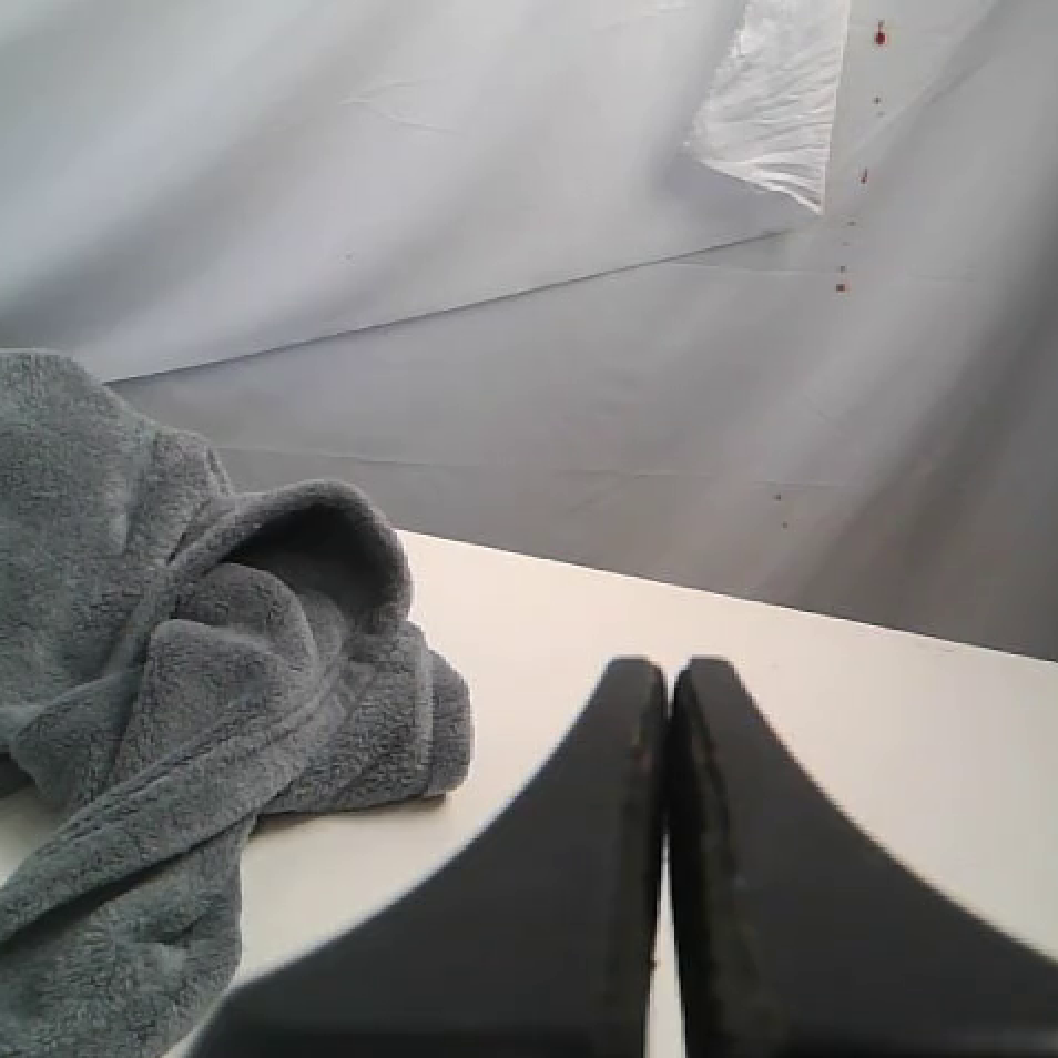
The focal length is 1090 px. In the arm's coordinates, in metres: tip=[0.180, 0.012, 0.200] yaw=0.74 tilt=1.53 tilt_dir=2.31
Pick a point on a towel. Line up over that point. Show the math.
Towel: at (145, 642)
Spot straight below the gripper: below the picture
Error right in the picture ≈ -0.175 m
Error up in the picture ≈ 0.290 m
Picture right, in the arm's axes = (cos(yaw), sin(yaw)) = (cos(0.74), sin(0.74)) = (0.738, 0.674)
Picture up, in the arm's axes = (-sin(yaw), cos(yaw)) = (-0.674, 0.738)
Move = error right · picture right + error up · picture up = -0.175 · (0.738, 0.674) + 0.290 · (-0.674, 0.738) = (-0.325, 0.096) m
New position = tip + move = (0.180, 0.012) + (-0.325, 0.096) = (-0.145, 0.108) m
Length of the move = √((-0.325)² + 0.096²) = 0.339 m
Lined up to begin with (within 0.02 m)? 0.339 ≥ 0.02, so no
